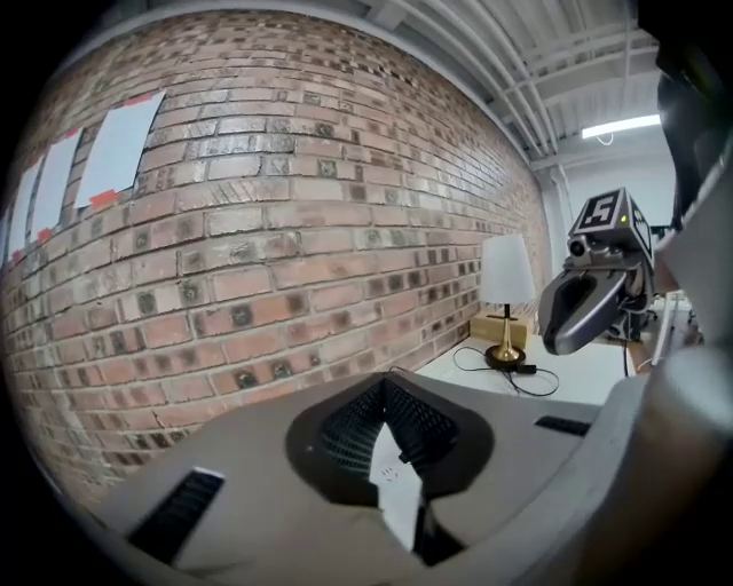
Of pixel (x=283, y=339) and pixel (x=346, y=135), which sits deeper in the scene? pixel (x=346, y=135)
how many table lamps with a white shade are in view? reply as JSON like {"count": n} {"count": 1}
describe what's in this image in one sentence A fisheye view over a gripper shows a brick wall with white sheets taped to it, a white table holding a lamp with a gold base and a cardboard-colored box, and another gripper with a black-and-white marker on the right.
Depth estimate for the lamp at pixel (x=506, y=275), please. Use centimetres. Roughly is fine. 37cm
